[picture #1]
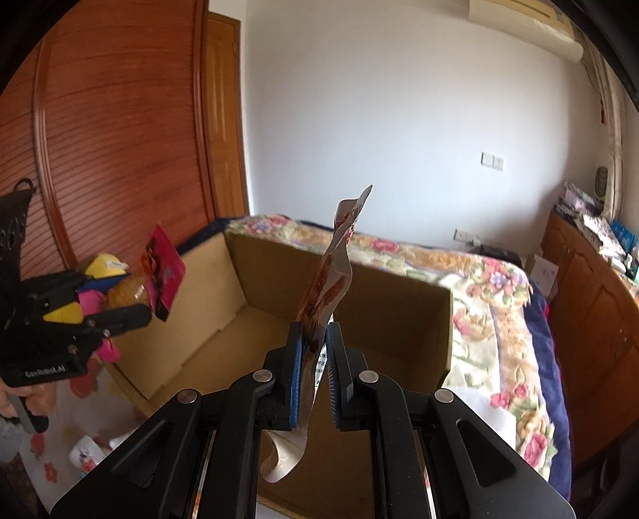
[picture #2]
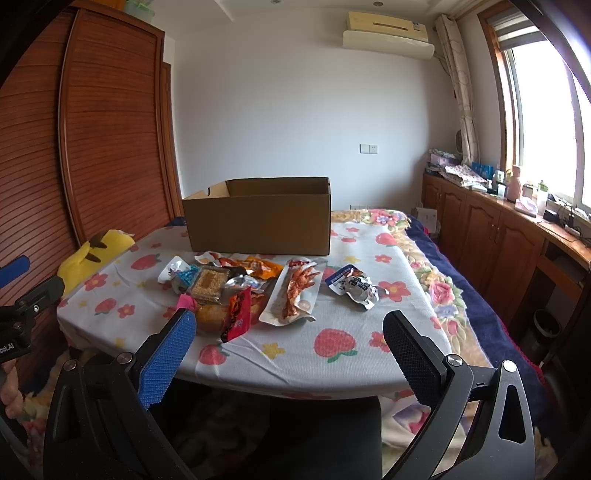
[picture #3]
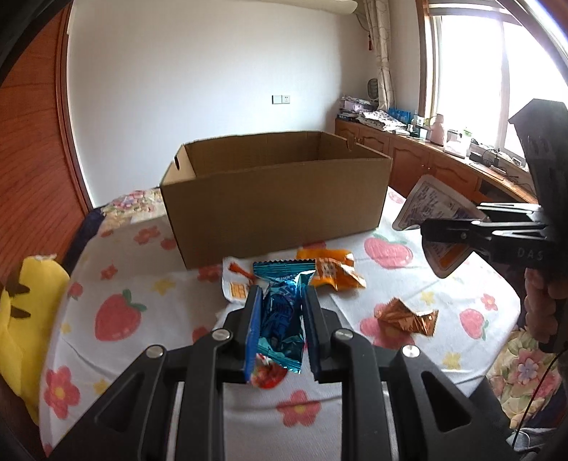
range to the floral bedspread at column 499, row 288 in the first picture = 30.1 inches
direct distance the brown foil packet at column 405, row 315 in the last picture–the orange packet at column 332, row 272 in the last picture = 3.9 inches
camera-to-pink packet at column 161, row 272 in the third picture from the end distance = 5.9 inches
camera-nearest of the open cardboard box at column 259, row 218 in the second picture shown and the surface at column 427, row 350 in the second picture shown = The surface at column 427, row 350 in the second picture shown
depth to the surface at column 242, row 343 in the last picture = 2.9 inches
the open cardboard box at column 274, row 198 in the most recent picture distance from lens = 9.8 inches
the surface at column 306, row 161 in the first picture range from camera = 70.9 inches
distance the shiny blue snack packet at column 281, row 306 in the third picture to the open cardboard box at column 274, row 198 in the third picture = 6.2 inches
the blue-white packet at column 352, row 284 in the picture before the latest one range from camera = 12.6 inches
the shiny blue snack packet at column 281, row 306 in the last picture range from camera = 4.4 inches
